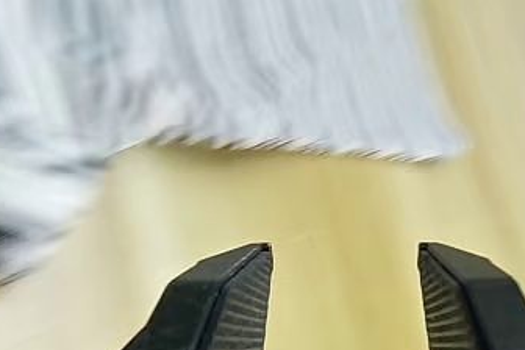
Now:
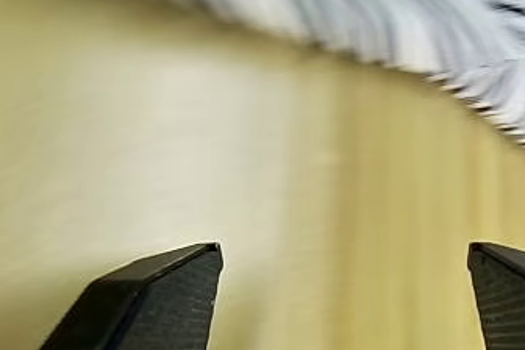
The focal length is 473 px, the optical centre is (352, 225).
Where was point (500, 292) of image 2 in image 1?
on the gripper
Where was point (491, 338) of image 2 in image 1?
on the gripper
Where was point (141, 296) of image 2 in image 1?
on the gripper
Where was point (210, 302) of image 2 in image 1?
on the gripper
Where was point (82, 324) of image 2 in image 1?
on the gripper
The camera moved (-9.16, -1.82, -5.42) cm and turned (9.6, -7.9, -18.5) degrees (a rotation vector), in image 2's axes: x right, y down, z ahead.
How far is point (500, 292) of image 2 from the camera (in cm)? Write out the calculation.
Match in image 1: it moves with the camera, so can't triangulate
Depth by eye ~ 8.5 cm
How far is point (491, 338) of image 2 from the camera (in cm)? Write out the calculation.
Match in image 1: it moves with the camera, so can't triangulate
Depth by eye ~ 9.4 cm
